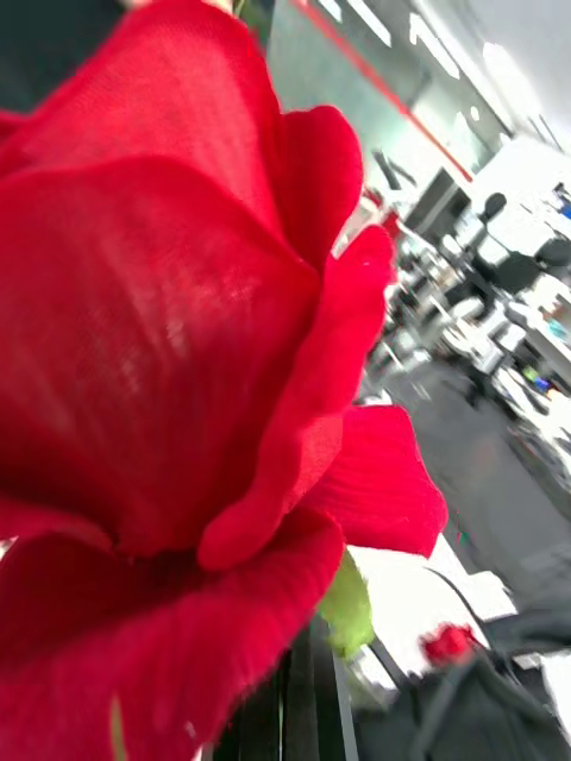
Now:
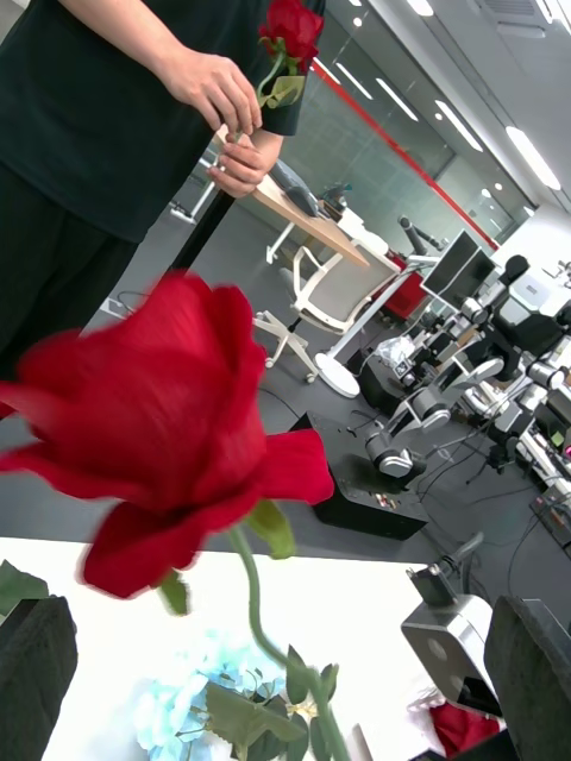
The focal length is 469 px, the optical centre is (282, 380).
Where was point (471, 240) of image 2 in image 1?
[449, 177]
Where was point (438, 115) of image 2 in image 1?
[413, 39]
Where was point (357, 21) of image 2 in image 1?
out of view
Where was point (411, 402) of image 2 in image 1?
[390, 345]
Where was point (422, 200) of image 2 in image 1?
[396, 130]
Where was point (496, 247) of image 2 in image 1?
[471, 179]
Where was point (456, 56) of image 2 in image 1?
out of view
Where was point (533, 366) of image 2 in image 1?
[510, 305]
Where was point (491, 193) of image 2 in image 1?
[467, 121]
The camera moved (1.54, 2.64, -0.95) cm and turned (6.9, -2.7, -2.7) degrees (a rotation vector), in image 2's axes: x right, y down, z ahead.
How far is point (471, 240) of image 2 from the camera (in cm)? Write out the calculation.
Same point in image 1: (449, 177)
Lens distortion: small
With the camera's turn undone = (449, 177) rotated by (-6.9, 2.7, 2.7) degrees = (475, 246)
Disparity in y = 246 - 240 = 6 px, too small to triangulate
Depth: about 320.7 cm
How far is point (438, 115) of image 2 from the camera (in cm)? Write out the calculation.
Same point in image 1: (413, 39)
Lens distortion: too large to triangulate
Depth: about 589.8 cm
